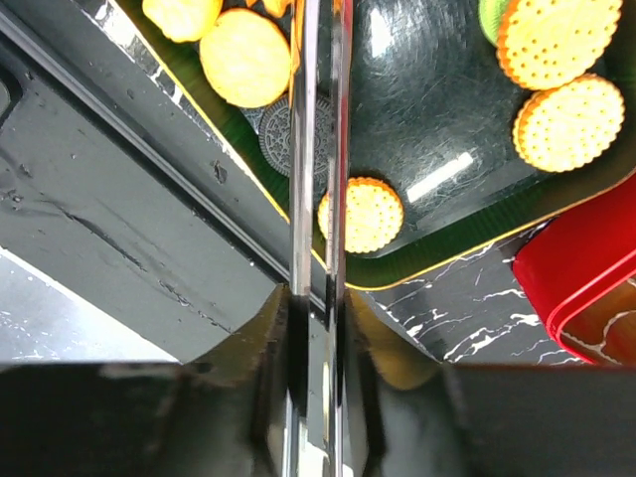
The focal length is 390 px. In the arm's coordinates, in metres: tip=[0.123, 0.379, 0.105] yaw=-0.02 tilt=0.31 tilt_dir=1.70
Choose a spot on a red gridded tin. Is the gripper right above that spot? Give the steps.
Red gridded tin: pixel (574, 270)
Going straight down, the gripper lands at: (325, 197)
Offset right in the picture ≈ 0.136 m
Offset up in the picture ≈ -0.028 m
Picture right, in the arm's axes = (cos(yaw), sin(yaw)) = (cos(-0.02), sin(-0.02)) = (1.000, -0.020)
Picture up, in the arm's axes = (-sin(yaw), cos(yaw)) = (0.020, 1.000)
Move = offset right × picture right + offset up × picture up = 0.136 × (1.000, -0.020) + (-0.028) × (0.020, 1.000) = (0.135, -0.031) m
Goal = tip + move = (0.123, 0.379) + (0.135, -0.031) = (0.258, 0.348) m
Length of the move = √(0.135² + (-0.031)²) = 0.139 m
Lined up (within 0.02 m)? 0.139 ≥ 0.02, so no
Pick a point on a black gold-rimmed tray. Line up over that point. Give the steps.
Black gold-rimmed tray: pixel (435, 104)
Going straight down, the gripper lands at: (325, 197)
Offset right in the picture ≈ 0.056 m
Offset up in the picture ≈ 0.050 m
Picture right, in the arm's axes = (cos(yaw), sin(yaw)) = (cos(-0.02), sin(-0.02)) = (1.000, -0.020)
Picture up, in the arm's axes = (-sin(yaw), cos(yaw)) = (0.020, 1.000)
Move = offset right × picture right + offset up × picture up = 0.056 × (1.000, -0.020) + 0.050 × (0.020, 1.000) = (0.057, 0.049) m
Goal = tip + move = (0.123, 0.379) + (0.057, 0.049) = (0.180, 0.428) m
Length of the move = √(0.057² + 0.049²) = 0.075 m
Lined up before moving (within 0.02 m)? 0.075 ≥ 0.02, so no
